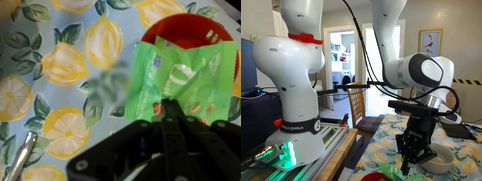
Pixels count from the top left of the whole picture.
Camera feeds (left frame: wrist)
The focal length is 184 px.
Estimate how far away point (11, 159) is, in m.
0.28
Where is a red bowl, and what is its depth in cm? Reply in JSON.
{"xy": [189, 26], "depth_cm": 25.2}
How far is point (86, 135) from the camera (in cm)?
28.3
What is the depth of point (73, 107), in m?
0.29
